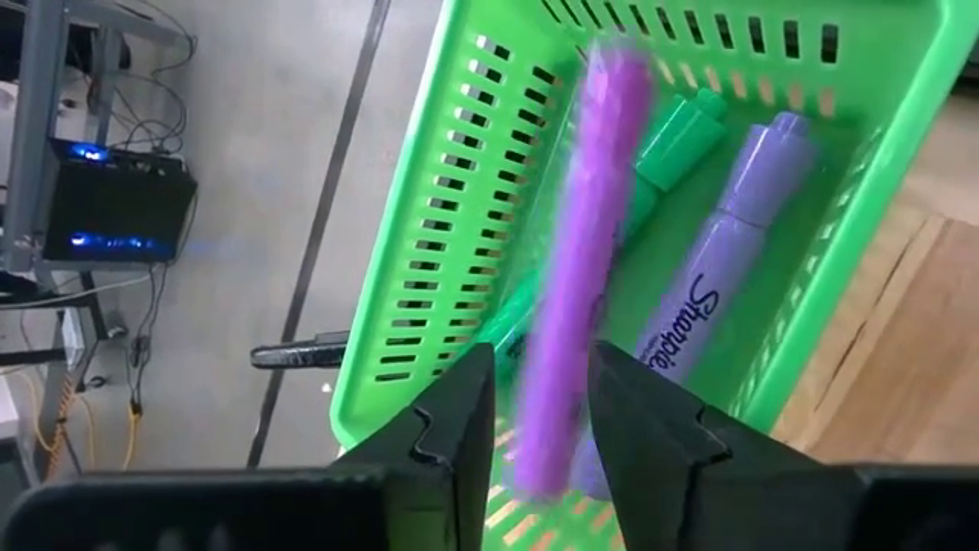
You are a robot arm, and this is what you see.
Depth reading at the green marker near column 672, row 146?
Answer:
14.1 centimeters.
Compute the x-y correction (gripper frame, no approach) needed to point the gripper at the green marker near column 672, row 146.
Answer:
Right by 4.0 centimeters, up by 4.1 centimeters.
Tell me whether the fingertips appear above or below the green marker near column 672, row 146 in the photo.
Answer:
Below.
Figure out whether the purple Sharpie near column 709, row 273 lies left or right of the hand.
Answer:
Right.
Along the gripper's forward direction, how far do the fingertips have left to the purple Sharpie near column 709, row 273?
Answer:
3.0 centimeters.
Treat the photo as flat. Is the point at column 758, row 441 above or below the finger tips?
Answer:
Below.
